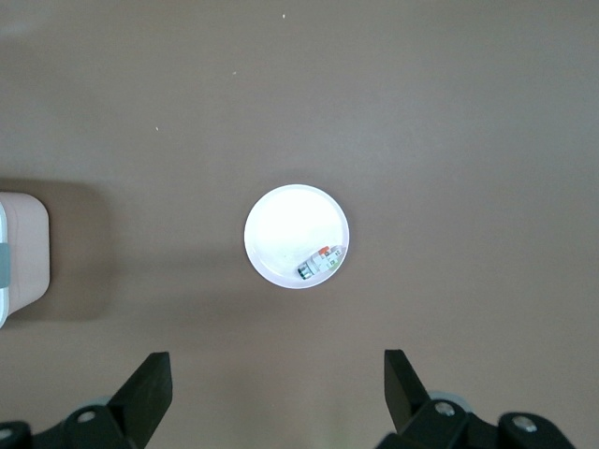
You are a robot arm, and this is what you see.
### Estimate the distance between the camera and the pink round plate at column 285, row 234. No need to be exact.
~648 millimeters

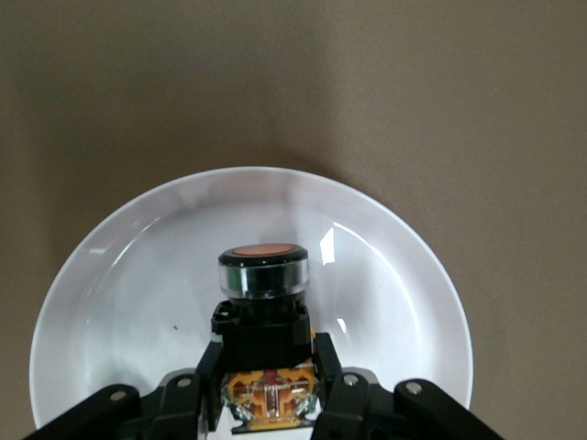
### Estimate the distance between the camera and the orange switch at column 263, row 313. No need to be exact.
~128 millimeters

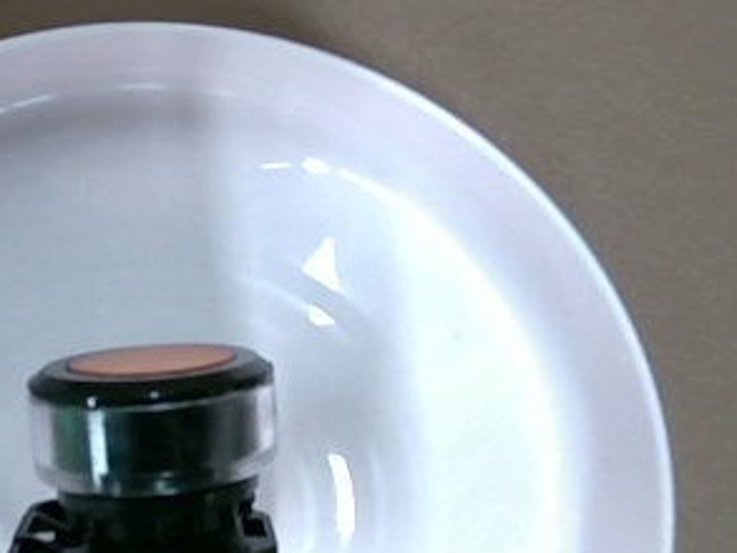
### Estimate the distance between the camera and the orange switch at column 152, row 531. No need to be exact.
~128 millimeters

